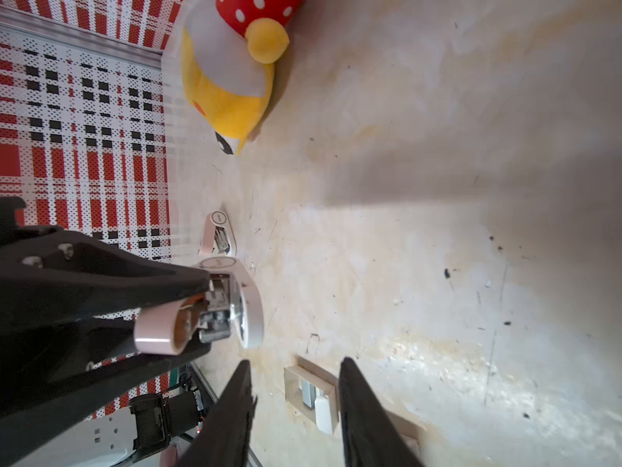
How far from the stapler near column 160, row 329 is the surface at column 542, row 322? Answer: 16.0 centimetres
How far from the surface at column 342, row 36 is the yellow-and-red plush toy near column 233, row 81? Answer: 9.3 centimetres
How far from the surface at column 31, row 379 is the surface at column 458, row 343? Answer: 19.5 centimetres
How far from the surface at column 495, row 112 is the surface at column 217, row 207? Answer: 37.0 centimetres
What distance is the stapler near column 160, row 329 from the camera at? Answer: 10.1 centimetres
Check which of the yellow-and-red plush toy near column 233, row 81 and the surface at column 542, row 322 is farther from the camera. Answer: the yellow-and-red plush toy near column 233, row 81
